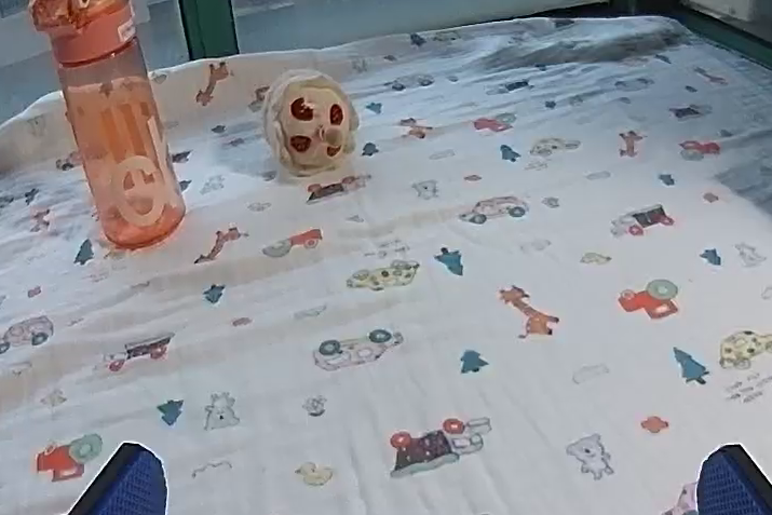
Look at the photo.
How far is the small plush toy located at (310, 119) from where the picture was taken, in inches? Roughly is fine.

about 21 in

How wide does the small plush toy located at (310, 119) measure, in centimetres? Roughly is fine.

about 8 cm

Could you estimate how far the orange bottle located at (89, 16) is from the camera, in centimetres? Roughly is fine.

about 39 cm

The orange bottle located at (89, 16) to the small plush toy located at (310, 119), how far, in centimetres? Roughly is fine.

about 20 cm

